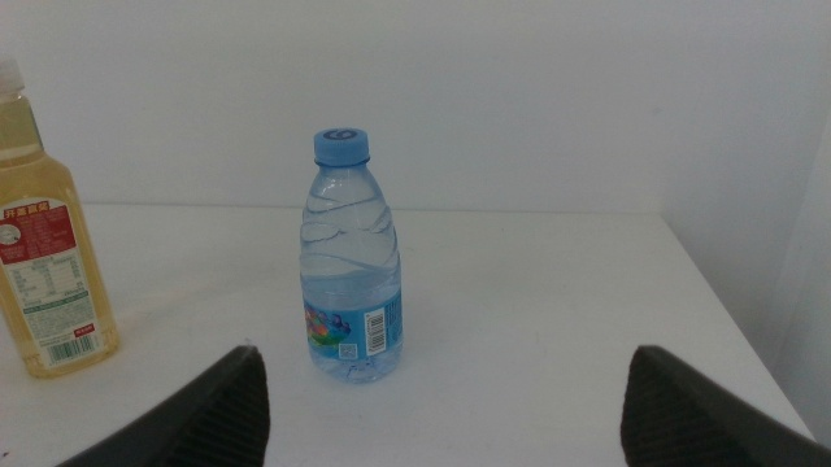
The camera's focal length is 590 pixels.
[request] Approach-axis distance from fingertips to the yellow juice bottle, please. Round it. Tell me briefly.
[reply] Approx. 24cm.
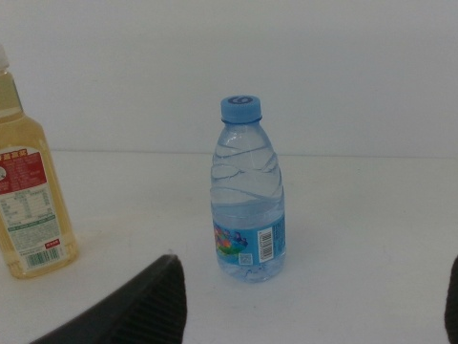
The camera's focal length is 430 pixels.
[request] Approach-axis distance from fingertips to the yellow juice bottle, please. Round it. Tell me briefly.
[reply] Approx. 24cm.
